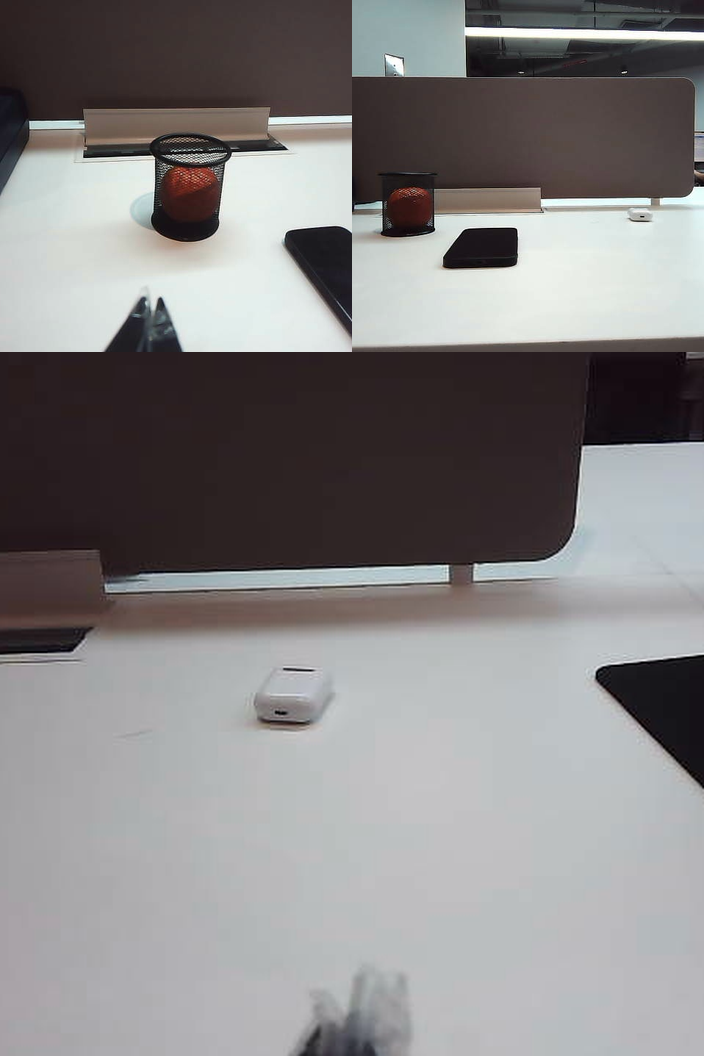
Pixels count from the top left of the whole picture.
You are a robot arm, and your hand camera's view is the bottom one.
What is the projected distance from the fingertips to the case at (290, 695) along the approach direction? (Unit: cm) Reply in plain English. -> The approach depth from the fingertips to the case at (290, 695) is about 35.4 centimetres.
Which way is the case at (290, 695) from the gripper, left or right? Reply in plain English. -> Relative to the gripper, the case at (290, 695) is on the left.
